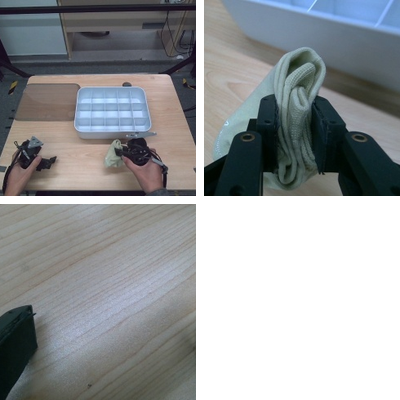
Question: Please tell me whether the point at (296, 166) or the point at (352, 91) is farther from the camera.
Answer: point at (352, 91)

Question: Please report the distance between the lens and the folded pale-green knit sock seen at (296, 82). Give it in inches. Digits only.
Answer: 3.7

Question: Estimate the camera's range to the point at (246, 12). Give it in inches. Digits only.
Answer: 7.1

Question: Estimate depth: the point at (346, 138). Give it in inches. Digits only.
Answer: 2.9

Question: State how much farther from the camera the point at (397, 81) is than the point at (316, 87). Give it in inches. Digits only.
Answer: 2.4

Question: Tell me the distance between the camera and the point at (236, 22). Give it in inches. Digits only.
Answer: 8.4

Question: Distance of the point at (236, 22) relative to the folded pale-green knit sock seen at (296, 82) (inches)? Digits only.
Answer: 6.6

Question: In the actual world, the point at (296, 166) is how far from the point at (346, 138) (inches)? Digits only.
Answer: 1.3

